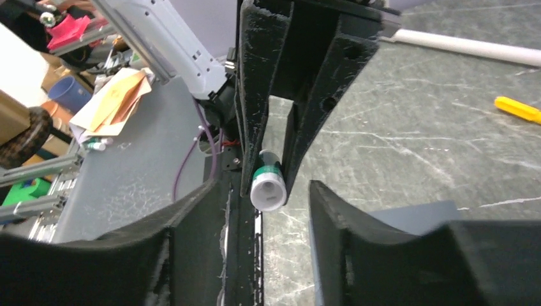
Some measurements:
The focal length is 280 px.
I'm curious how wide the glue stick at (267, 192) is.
1.7 centimeters
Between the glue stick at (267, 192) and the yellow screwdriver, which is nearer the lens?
the glue stick
